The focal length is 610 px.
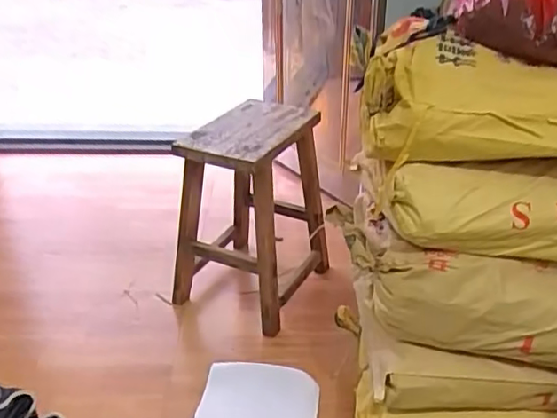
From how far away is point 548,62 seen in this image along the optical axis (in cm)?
102.9

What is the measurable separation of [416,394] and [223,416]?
0.51 m

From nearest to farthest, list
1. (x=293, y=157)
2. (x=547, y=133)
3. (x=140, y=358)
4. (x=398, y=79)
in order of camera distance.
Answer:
(x=547, y=133)
(x=398, y=79)
(x=140, y=358)
(x=293, y=157)

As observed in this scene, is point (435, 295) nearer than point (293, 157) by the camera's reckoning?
Yes

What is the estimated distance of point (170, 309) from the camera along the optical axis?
181.1 centimetres

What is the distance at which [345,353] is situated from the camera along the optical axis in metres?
1.58

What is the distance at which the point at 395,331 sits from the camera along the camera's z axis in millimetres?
1127

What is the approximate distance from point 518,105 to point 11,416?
87.9 cm

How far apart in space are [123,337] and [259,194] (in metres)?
0.59

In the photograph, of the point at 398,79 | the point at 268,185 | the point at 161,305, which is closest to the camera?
the point at 398,79

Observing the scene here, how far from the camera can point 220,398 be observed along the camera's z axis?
148.3 cm

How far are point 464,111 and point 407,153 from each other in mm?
118

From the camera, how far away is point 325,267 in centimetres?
199.4

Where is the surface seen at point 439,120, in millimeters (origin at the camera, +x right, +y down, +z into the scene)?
(263, -145, 981)

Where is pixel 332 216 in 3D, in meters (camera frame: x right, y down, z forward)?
(0.131, 0.019, 1.475)

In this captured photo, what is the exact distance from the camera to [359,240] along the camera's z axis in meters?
1.12

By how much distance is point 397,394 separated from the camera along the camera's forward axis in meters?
1.13

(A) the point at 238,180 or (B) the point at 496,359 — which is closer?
(B) the point at 496,359

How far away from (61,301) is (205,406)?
2.231ft

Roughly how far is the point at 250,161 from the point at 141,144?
4.581 feet

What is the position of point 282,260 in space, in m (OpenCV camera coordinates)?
(0.015, 0.189, 2.243)

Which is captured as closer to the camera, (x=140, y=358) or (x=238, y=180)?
(x=140, y=358)

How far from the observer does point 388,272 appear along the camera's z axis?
3.622ft
